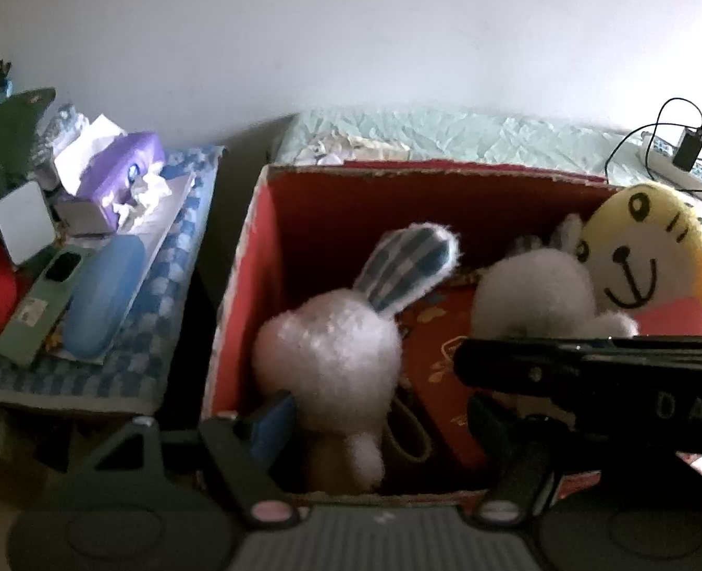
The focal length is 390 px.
The distance between the lens and the spot at (222, 120) is 0.59 meters.
The spot at (210, 164) appears at a camera distance of 0.51 meters.
The range from the camera to the spot at (494, 199) is 0.24 meters.
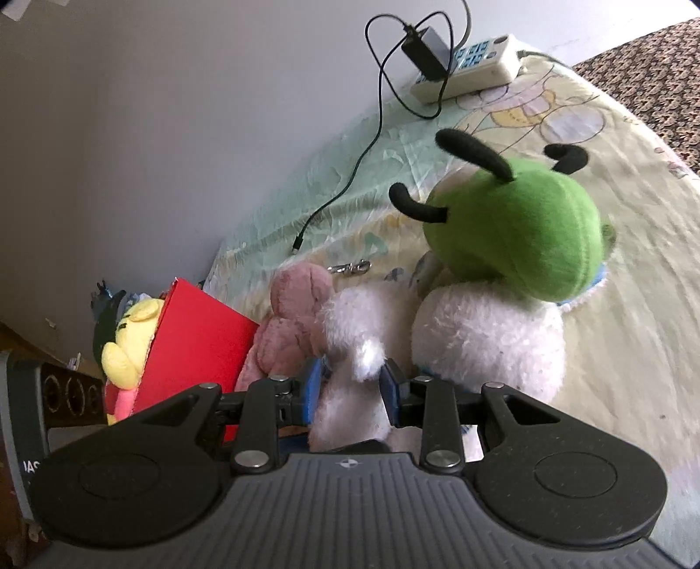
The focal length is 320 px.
The distance between the lens and the spot at (301, 299) is 0.28 meters.
The spot at (292, 300) appears at a camera distance of 0.28 meters.
The range from the camera to the spot at (500, 426) is 0.06 meters.
